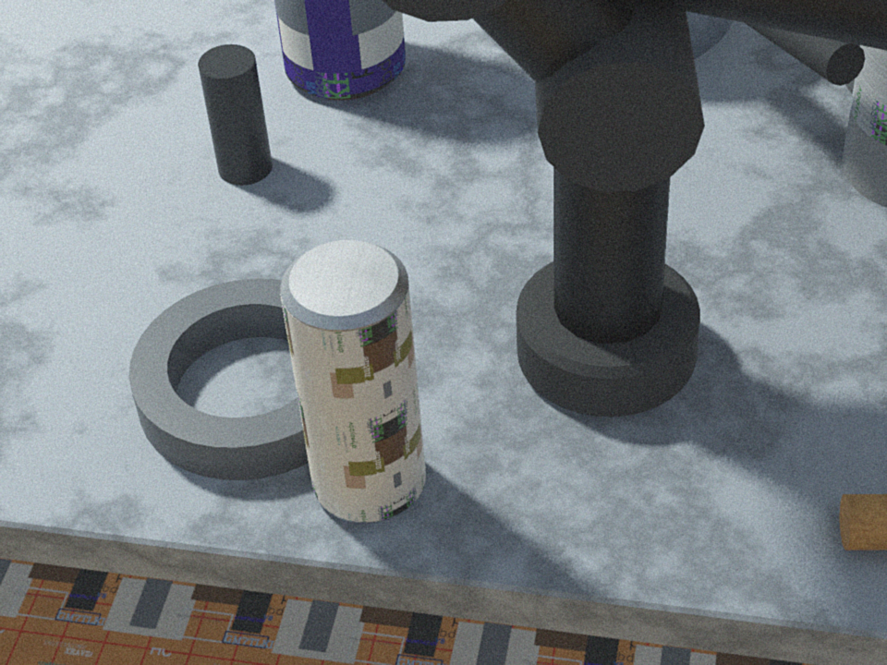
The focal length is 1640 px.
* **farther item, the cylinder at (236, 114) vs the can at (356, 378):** the cylinder
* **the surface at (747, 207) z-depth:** 89.1 cm
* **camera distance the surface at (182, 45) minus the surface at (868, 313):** 19.1 cm
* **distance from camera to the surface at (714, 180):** 90.8 cm
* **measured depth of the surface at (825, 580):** 71.8 cm
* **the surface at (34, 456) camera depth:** 79.1 cm
